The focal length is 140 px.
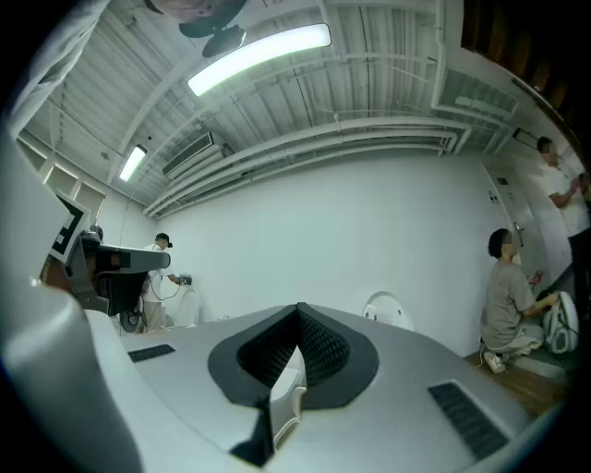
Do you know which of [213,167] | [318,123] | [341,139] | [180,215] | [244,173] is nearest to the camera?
[341,139]

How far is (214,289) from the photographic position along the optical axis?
5.057 ft

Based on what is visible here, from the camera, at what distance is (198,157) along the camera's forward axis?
1.472 m

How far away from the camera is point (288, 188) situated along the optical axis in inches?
65.86

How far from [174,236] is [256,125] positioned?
2.512m

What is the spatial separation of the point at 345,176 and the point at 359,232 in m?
0.687

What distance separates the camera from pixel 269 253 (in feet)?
4.816

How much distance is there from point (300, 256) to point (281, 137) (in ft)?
4.120

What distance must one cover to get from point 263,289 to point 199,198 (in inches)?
77.81

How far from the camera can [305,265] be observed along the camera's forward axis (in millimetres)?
1308

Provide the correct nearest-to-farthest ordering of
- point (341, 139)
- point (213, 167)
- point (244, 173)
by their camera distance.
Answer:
1. point (341, 139)
2. point (213, 167)
3. point (244, 173)

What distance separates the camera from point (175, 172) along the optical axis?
162.5cm

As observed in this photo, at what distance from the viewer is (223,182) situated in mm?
1955

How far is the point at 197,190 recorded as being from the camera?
205.0 centimetres

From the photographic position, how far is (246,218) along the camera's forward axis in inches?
68.17

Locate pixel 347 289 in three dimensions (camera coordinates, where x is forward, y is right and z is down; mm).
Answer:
(1125, 440, 462)

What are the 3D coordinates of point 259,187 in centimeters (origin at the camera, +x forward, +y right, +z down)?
(184.2, -52.4, -67.1)

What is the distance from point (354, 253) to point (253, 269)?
104.5 cm

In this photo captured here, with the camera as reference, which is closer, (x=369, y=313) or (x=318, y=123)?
(x=369, y=313)

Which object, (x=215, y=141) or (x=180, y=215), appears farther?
(x=180, y=215)

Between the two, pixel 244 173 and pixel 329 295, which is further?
pixel 244 173

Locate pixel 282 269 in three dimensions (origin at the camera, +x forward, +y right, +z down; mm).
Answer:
(1368, -147, 330)

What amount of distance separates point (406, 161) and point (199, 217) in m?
3.141
